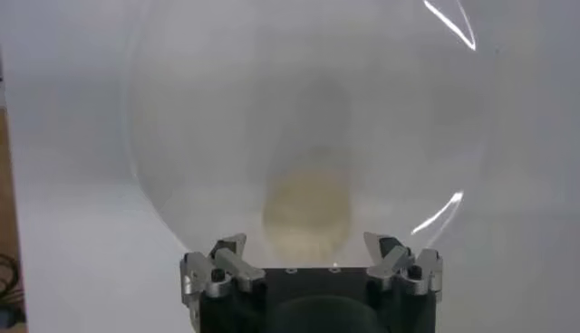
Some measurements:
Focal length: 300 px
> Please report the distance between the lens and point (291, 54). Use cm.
25.9 cm.
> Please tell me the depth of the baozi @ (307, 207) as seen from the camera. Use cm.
27.7 cm.
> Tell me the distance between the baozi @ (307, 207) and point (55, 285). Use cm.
22.9 cm.
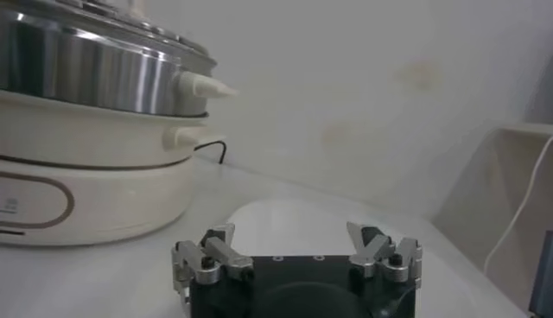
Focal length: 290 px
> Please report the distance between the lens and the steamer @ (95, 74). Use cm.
24.3 cm.
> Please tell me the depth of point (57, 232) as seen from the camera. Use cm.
26.9 cm.
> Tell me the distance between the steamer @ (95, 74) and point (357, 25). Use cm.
54.9 cm.
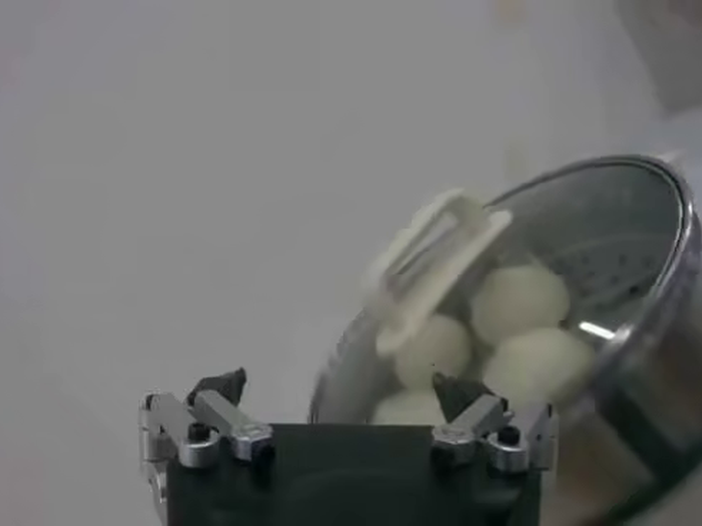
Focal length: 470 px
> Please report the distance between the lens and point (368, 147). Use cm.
67.1 cm.
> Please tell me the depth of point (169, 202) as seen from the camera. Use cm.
58.4 cm.
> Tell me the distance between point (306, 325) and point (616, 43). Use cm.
68.7 cm.
